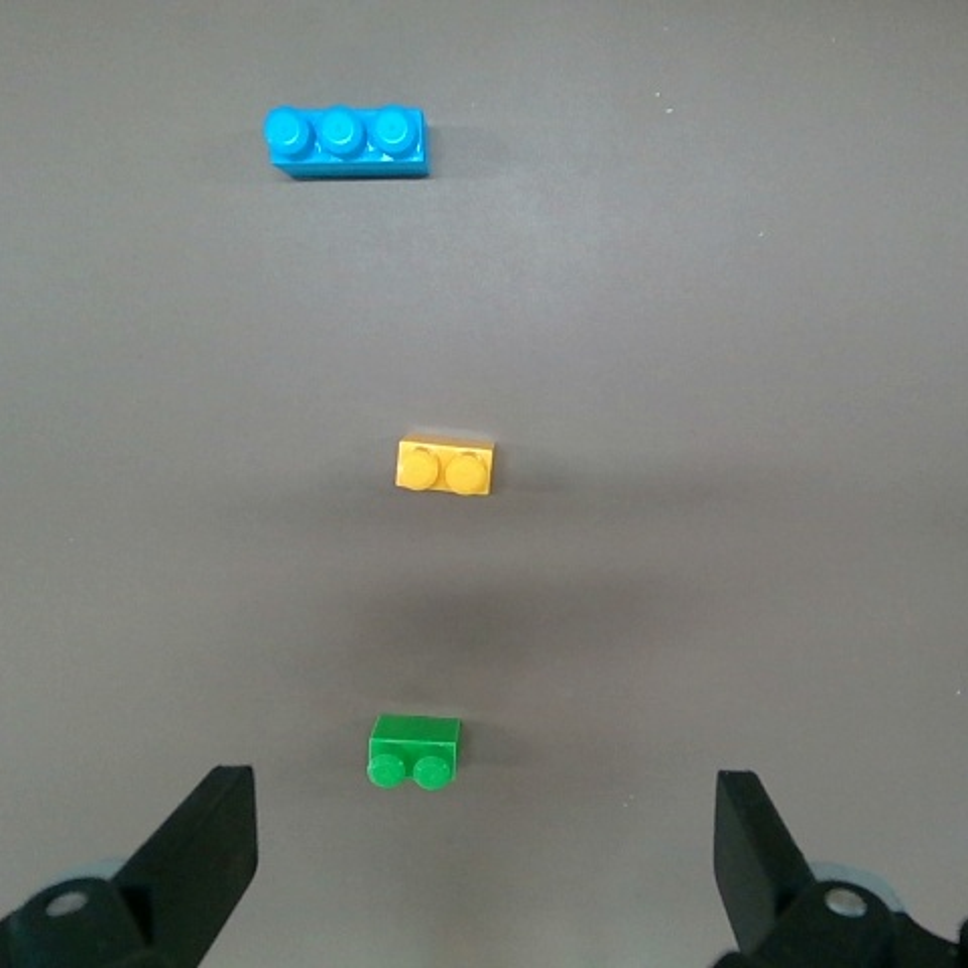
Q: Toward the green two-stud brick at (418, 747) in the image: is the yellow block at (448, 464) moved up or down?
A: Down.
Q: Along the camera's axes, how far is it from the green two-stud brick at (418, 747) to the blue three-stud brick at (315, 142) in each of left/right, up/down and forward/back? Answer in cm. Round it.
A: 5 cm left, then 40 cm up, then 9 cm back.
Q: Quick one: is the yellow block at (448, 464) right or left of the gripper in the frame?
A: Left.
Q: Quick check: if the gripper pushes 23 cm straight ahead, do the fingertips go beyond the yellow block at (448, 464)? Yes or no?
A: No.
